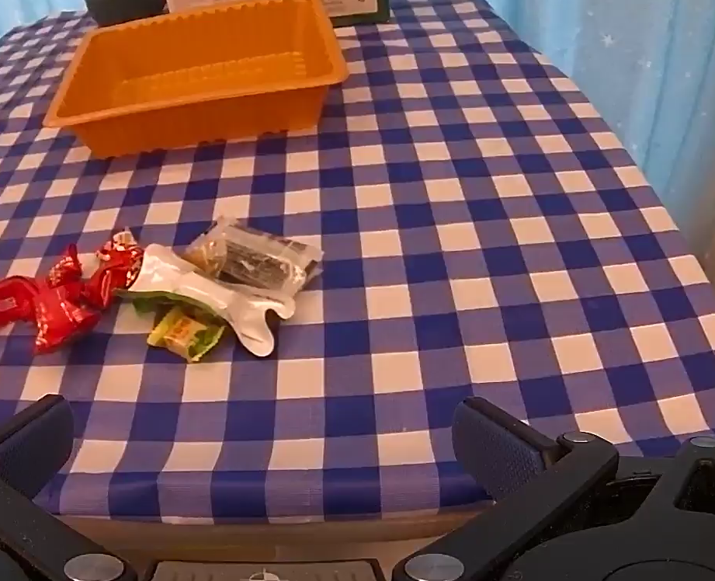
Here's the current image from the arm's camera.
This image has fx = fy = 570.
Q1. I want to know how far the spot at pixel (486, 540) is from the camera. I need it in meters. Roughly is fine. Return JSON.
A1. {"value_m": 0.07}

Q2. Which is nearer to us in this shot, the spot at pixel (481, 172) or the spot at pixel (147, 451)? Return JSON.
A2. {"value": "spot at pixel (147, 451)"}

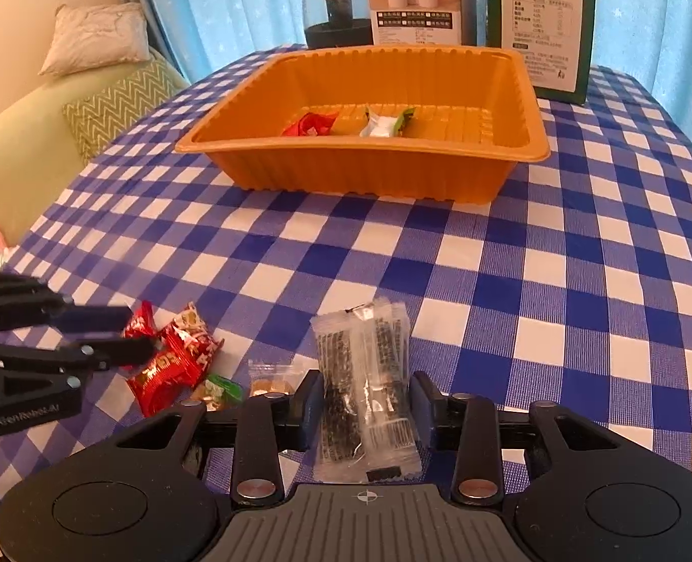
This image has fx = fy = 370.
Q3. I want to know how far the spot at pixel (144, 433) is from the camera. I need it in meters. Roughly is fine. Return JSON.
A3. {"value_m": 0.07}

Q4. Which is nearer to us in this shot, the spot at pixel (662, 156) or the spot at pixel (647, 423)? Return JSON.
A4. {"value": "spot at pixel (647, 423)"}

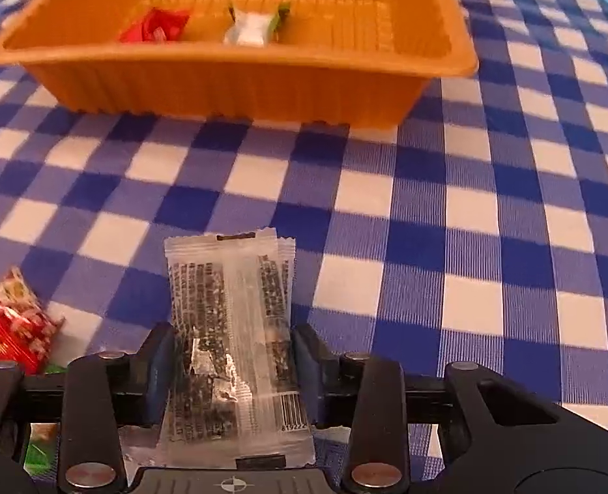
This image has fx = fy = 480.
Q5. I want to know how far the spot at pixel (364, 79) is from the camera. I need it in meters. Roughly is fine. Return JSON.
A5. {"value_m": 0.23}

Q6. Which is nearer to us in this shot, the spot at pixel (364, 381) or the spot at pixel (206, 19)? Return JSON.
A6. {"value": "spot at pixel (364, 381)"}

